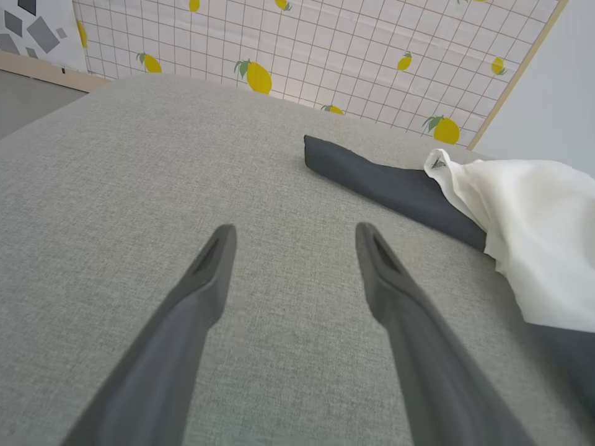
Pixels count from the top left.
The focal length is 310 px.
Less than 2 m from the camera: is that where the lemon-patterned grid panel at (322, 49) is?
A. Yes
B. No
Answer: A. Yes
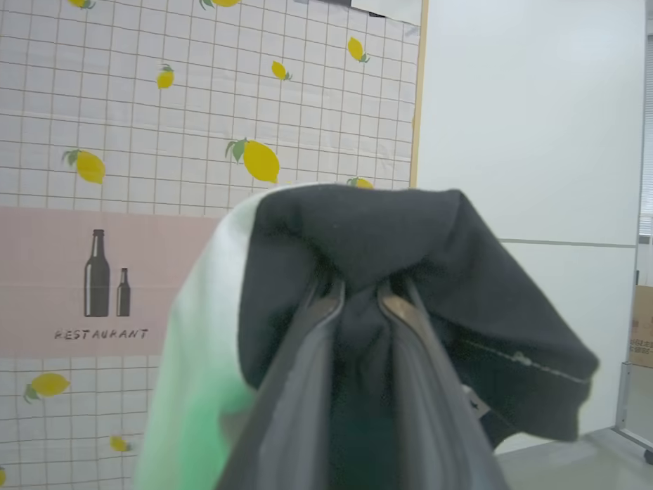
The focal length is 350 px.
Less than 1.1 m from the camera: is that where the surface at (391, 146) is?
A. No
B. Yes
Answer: B. Yes
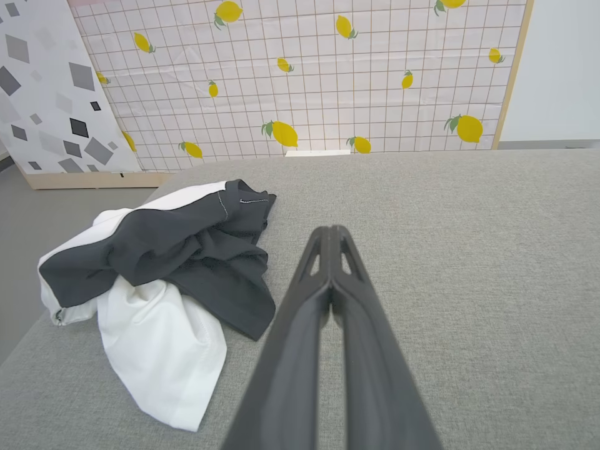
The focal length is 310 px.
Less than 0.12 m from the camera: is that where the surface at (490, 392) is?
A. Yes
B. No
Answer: B. No
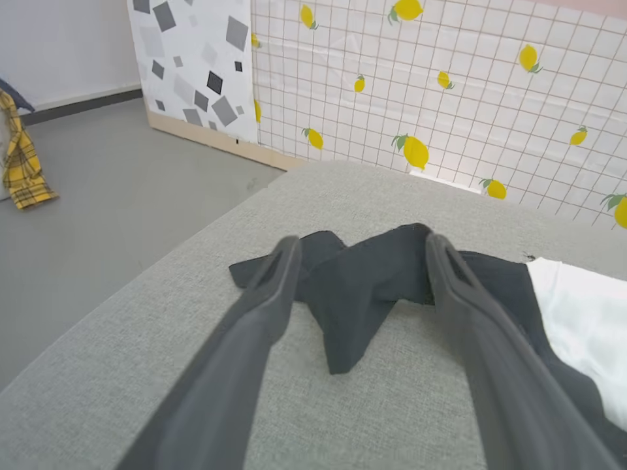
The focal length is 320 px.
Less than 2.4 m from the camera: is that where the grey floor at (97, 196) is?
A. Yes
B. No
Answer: A. Yes
